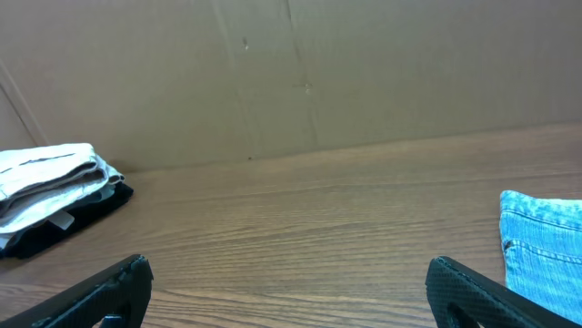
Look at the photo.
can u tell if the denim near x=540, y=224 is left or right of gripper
To grasp the denim near x=540, y=224, the jaws have to slide right.

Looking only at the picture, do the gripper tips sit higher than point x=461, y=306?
Yes.

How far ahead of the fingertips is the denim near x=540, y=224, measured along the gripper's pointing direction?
Looking down the gripper's axis, the fingertips are behind the denim near x=540, y=224 by 18.6 cm.

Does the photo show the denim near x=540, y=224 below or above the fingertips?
The denim near x=540, y=224 appears above the fingertips in the photo.

